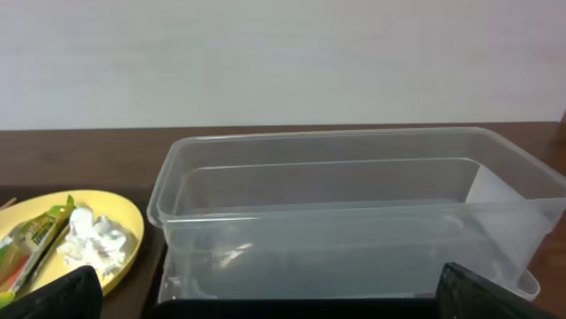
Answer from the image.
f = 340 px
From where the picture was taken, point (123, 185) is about 0.436 m away.
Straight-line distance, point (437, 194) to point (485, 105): 0.337 m.
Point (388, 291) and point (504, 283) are 0.096 m apart.
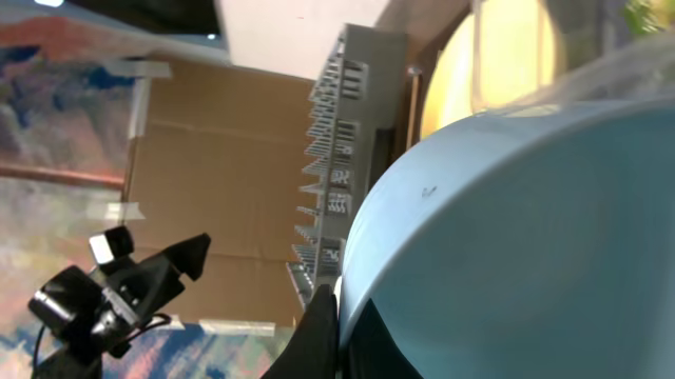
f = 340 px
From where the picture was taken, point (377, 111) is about 0.553 m away.
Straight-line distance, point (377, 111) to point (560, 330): 0.464 m.
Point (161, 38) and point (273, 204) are 0.624 m apart.
